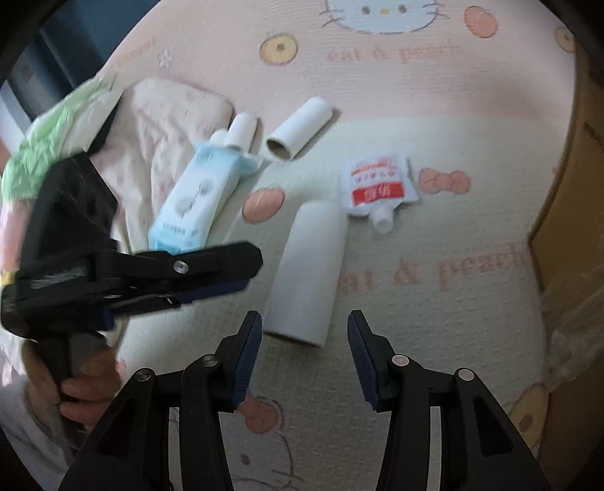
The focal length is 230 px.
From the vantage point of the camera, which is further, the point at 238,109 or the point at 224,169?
the point at 238,109

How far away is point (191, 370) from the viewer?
0.065m

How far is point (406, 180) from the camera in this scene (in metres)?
0.183

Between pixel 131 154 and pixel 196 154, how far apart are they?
0.534 feet

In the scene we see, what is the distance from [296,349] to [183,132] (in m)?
0.380

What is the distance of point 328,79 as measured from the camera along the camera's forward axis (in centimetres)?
30.1

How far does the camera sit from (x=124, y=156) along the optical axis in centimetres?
27.9

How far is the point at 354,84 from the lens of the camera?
11.46 inches

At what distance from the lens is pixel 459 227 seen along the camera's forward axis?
0.490 ft

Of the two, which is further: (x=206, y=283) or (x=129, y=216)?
(x=129, y=216)

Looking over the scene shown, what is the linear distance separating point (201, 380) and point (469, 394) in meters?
0.088

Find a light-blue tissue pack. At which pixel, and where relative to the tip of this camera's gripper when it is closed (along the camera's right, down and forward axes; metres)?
(196, 204), offset (-0.117, -0.092, 0.105)

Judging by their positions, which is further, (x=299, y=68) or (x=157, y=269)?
(x=299, y=68)

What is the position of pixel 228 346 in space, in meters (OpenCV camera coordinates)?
(-0.029, 0.036, 0.083)

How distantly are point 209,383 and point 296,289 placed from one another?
0.291 feet

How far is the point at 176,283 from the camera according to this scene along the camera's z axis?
0.097 metres

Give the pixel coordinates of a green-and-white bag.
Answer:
[56, 139]

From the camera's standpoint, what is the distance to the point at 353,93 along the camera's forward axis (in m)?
0.291

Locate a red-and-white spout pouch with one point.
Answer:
(377, 188)

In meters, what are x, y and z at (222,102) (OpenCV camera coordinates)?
(-0.152, -0.289, 0.355)
